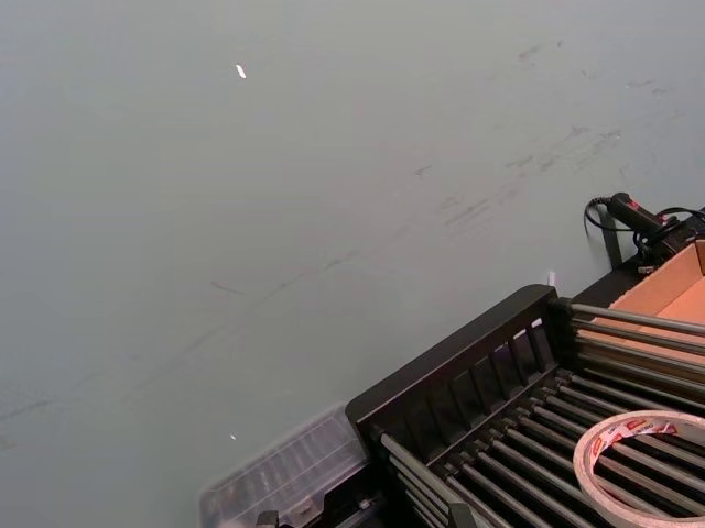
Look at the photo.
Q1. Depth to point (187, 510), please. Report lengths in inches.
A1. 16.6 inches

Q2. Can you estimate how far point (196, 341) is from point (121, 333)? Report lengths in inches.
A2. 2.5 inches

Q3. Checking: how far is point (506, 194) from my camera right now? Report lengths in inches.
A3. 19.6 inches

